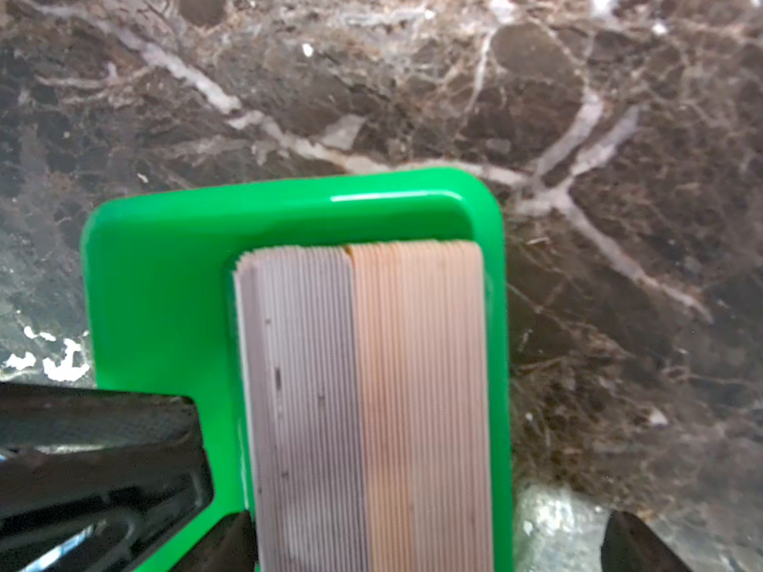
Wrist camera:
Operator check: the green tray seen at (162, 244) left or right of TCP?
left

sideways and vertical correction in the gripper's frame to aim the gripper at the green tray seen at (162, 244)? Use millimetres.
62 left and 48 up

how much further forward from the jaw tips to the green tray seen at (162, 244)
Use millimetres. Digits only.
37

